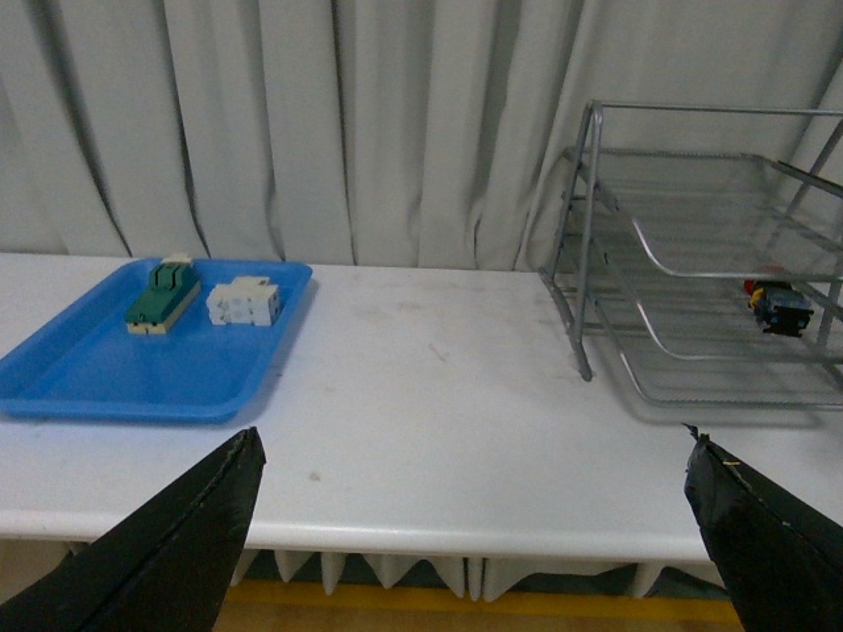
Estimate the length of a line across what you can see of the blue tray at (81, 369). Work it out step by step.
Physical span ≈ 26.1 cm
Opposite edges: (33, 335), (278, 344)
Apparent span = sqrt((278 - 33)^2 + (344 - 335)^2) = 245 px
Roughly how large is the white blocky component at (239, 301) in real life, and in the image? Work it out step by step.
Physical span ≈ 8.4 cm
Opposite edges: (207, 301), (279, 301)
Apparent span = 279 - 207 = 72 px
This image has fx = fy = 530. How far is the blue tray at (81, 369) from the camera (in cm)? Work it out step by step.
Depth = focal length * physical span / apparent span = 530 * 26.1 / 245 = 56.5 cm
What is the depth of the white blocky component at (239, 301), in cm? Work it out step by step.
Depth = focal length * physical span / apparent span = 530 * 8.4 / 72 = 61.8 cm
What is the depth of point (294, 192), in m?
0.725
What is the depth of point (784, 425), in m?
0.508
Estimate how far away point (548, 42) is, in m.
0.605
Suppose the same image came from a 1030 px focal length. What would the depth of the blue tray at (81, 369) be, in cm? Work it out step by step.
Depth = focal length * physical span / apparent span = 1030 * 26.1 / 245 = 109.7 cm
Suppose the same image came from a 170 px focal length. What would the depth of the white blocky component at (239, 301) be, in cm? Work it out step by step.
Depth = focal length * physical span / apparent span = 170 * 8.4 / 72 = 19.8 cm
